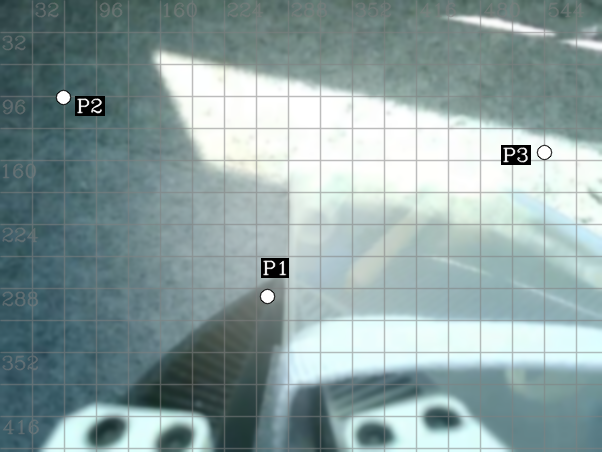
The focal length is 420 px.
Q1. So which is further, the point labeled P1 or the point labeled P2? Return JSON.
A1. {"result": "point labeled P2"}

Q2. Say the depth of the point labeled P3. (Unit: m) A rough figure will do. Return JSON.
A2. {"result_m": 0.28}

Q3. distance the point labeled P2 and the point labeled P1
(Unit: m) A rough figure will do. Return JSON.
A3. {"result_m": 0.25}

